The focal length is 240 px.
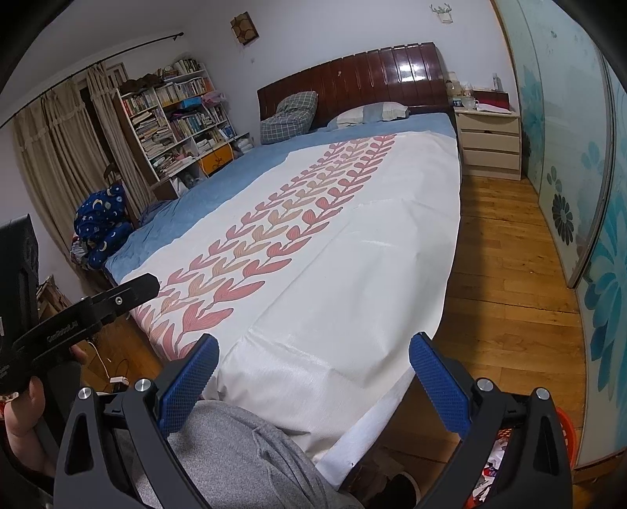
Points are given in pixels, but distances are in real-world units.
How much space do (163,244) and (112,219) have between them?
3.616 feet

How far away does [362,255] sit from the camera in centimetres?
36.8

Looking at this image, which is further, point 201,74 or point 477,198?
point 201,74

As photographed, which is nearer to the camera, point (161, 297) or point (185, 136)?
point (161, 297)

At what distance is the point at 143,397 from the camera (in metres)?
0.061

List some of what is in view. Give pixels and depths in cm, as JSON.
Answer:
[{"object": "nightstand", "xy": [490, 143], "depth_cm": 120.3}, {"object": "crammed bookshelf", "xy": [173, 118], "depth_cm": 190.3}]

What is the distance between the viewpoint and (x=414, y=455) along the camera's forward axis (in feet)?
1.559

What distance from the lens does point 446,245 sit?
36.7cm

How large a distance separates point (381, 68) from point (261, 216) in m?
1.777

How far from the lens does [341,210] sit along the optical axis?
0.535 metres

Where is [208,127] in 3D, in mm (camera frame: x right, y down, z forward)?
(-1230, -1636, 2298)

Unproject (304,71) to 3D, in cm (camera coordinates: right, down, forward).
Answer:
(-8.6, -185.3, 173.7)

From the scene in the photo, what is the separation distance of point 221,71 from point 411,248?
315.0 cm

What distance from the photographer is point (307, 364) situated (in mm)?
249

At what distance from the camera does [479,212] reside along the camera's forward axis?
113.3 cm

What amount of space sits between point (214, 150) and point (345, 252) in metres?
2.409

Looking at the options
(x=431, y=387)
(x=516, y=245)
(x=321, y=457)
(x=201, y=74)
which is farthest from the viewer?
(x=201, y=74)

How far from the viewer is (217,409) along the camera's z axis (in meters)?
0.176
